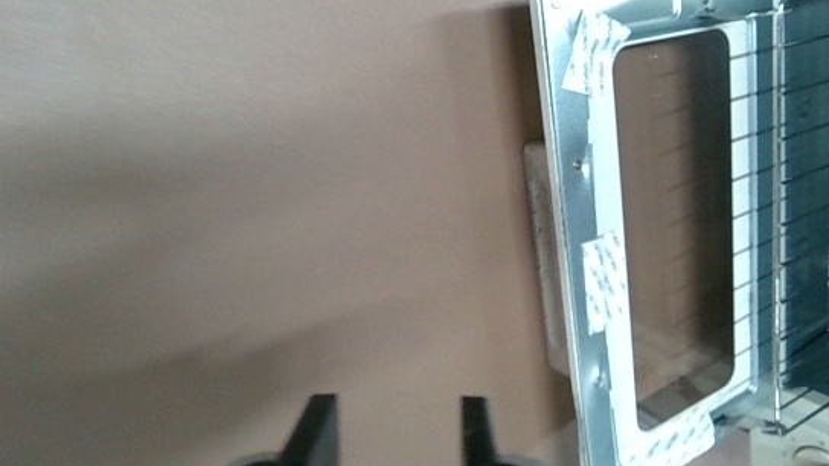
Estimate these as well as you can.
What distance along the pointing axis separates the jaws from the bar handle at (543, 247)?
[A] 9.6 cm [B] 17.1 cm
[B] 17.1 cm
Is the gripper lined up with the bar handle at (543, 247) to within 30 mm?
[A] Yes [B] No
[B] No
